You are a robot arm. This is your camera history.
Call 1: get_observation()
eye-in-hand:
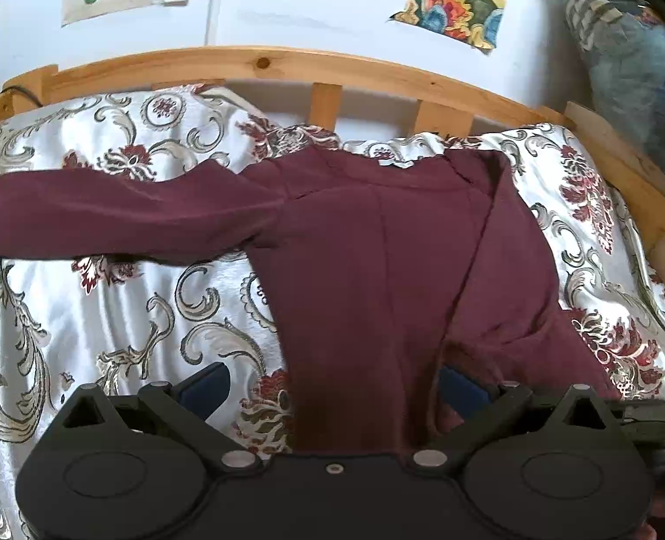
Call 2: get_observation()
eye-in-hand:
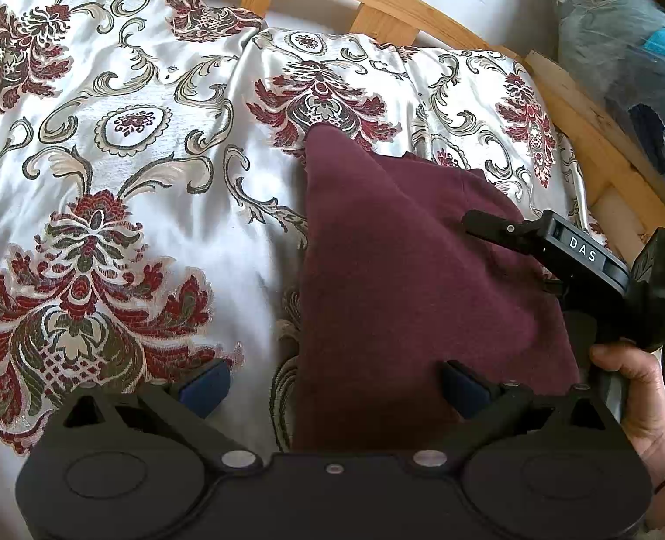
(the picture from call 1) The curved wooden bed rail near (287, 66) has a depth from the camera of 424 mm.
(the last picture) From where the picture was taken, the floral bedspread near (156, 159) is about 204 mm away.
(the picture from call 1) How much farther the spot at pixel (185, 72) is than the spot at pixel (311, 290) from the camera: 97 mm.
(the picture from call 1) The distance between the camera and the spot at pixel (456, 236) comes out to 364 mm.
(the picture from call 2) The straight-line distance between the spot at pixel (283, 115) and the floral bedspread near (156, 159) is 132 mm.
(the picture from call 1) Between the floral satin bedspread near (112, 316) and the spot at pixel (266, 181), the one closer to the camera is the floral satin bedspread near (112, 316).
